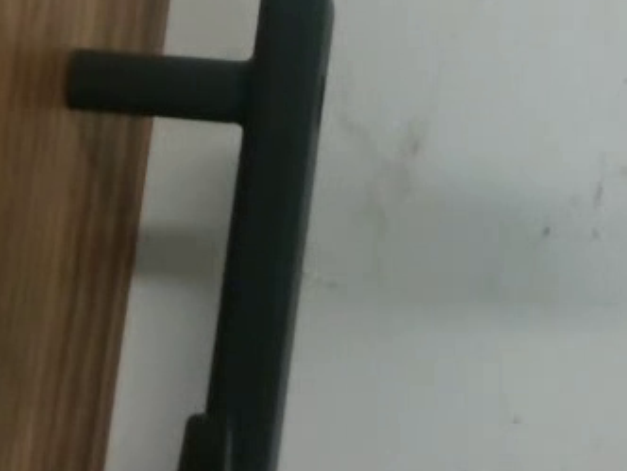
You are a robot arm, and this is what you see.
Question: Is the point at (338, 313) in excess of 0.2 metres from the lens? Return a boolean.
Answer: True

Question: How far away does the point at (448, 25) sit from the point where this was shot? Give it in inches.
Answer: Approx. 12.3 inches.

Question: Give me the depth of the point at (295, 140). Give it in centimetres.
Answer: Approx. 24.6 centimetres.

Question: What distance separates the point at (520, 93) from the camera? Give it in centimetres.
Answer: Approx. 30.6 centimetres.

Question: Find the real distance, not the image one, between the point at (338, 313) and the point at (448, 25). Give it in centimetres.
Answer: Approx. 8.4 centimetres.

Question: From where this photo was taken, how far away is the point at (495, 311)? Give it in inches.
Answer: Approx. 11.7 inches.

